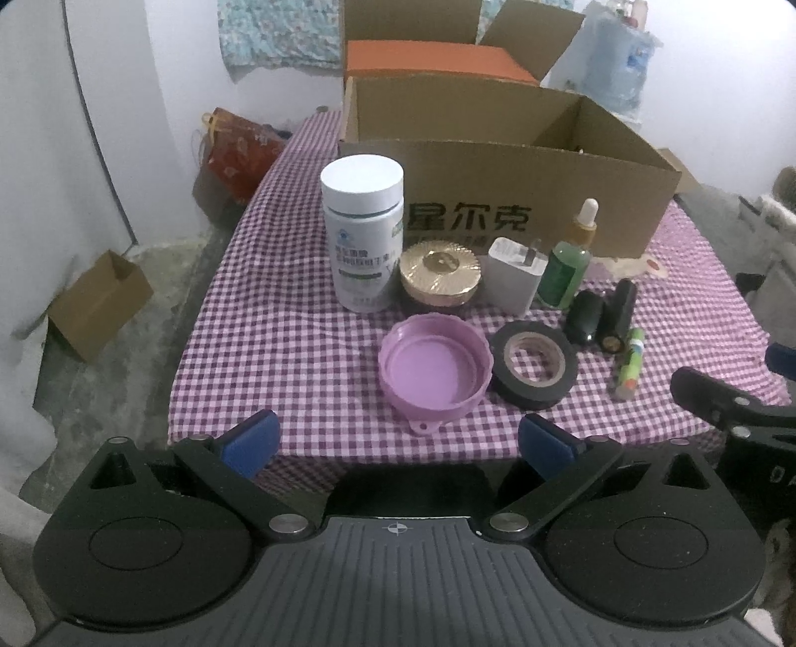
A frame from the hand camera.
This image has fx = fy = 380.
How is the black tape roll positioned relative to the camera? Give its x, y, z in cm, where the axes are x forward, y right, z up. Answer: (25.1, 9.3, -2.4)
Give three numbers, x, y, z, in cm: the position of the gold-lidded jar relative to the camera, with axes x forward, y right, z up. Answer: (24.5, 2.6, 3.4)
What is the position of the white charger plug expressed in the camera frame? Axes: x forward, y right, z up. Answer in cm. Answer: (25.3, 7.8, 3.8)
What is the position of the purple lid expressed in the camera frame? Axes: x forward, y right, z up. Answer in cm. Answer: (24.5, 2.1, -2.6)
